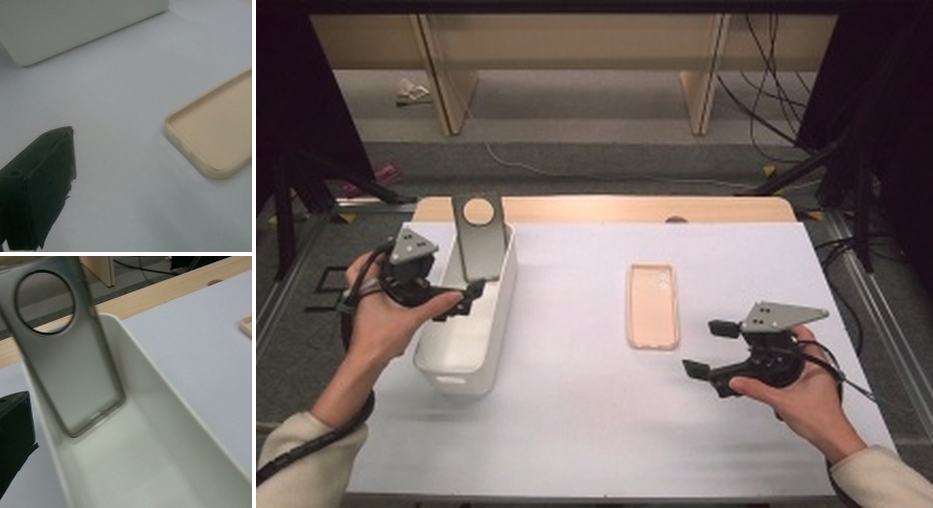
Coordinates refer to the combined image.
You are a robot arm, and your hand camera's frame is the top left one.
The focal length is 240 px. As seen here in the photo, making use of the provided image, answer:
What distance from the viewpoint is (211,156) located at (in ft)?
0.672

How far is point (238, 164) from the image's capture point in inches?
7.44

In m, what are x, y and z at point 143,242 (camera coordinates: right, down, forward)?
(0.013, 0.082, 0.171)

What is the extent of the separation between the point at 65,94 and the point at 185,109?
0.476 feet

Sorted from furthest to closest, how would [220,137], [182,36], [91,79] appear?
[182,36], [91,79], [220,137]

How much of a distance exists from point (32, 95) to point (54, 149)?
245 millimetres

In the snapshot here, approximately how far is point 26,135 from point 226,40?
0.914 feet

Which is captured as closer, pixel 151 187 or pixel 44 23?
pixel 151 187

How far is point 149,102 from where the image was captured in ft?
0.866

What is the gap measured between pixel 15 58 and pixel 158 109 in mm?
212

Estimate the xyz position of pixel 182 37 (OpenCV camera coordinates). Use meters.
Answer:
(0.081, -0.127, 0.340)

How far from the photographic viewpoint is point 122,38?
363 millimetres

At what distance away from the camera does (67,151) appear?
0.091 meters

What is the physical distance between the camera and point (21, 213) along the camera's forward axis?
6.7 cm

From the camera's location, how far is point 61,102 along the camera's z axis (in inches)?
11.32

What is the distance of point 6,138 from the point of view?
0.263 meters
